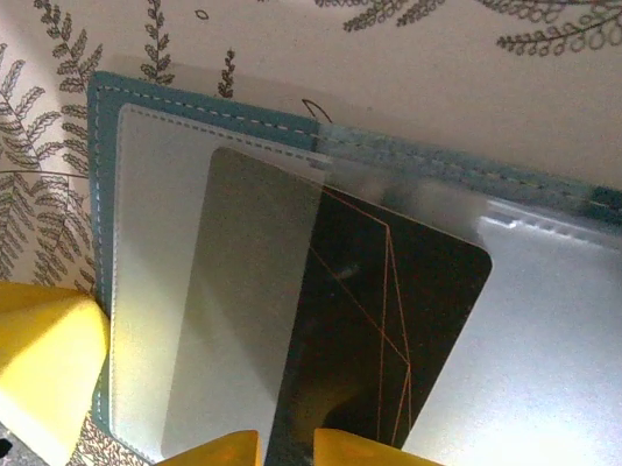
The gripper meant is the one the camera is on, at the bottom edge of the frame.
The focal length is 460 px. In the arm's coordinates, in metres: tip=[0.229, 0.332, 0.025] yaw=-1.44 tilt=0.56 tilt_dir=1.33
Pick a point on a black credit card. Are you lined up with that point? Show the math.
Black credit card: pixel (395, 315)
Spot straight below the gripper: (299, 439)
Gap right in the image: about 0.019 m
Gap up in the image: about 0.031 m
Image right, in the arm's axes = (cos(yaw), sin(yaw)) = (cos(-1.44), sin(-1.44)) = (0.130, -0.991)
Image up, in the arm's axes = (-sin(yaw), cos(yaw)) = (0.991, 0.130)
Move = gap right * image right + gap up * image up = 0.019 * (0.130, -0.991) + 0.031 * (0.991, 0.130) = (0.033, -0.015) m
Goal = tip + move = (0.229, 0.332) + (0.033, -0.015) = (0.262, 0.317) m
Distance to move = sqrt(0.033^2 + (-0.015)^2) = 0.036 m
Lined up (within 0.02 m)? 0.036 >= 0.02, so no
